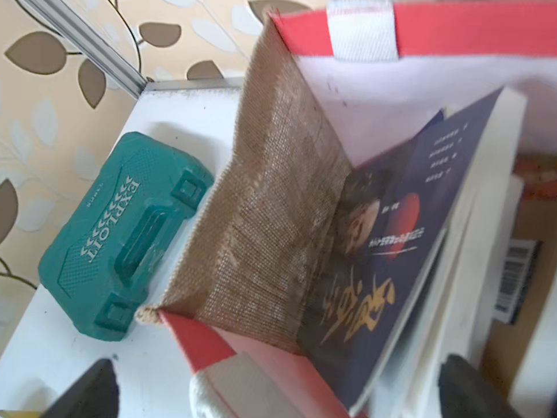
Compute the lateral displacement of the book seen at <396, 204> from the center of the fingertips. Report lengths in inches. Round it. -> Right: 3 inches.
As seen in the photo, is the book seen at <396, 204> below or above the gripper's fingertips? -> Above.
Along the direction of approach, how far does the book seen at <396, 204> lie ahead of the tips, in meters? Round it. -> ~0.14 meters.
